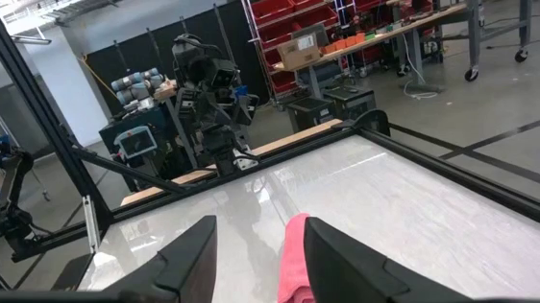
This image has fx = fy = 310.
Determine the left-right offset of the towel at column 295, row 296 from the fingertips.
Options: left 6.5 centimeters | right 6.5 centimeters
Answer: right 6.5 centimeters
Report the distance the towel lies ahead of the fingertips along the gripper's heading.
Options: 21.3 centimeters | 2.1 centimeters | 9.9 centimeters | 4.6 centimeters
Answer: 21.3 centimeters
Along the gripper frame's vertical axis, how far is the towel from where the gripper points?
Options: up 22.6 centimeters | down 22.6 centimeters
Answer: down 22.6 centimeters
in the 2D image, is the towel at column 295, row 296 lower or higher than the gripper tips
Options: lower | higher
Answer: lower
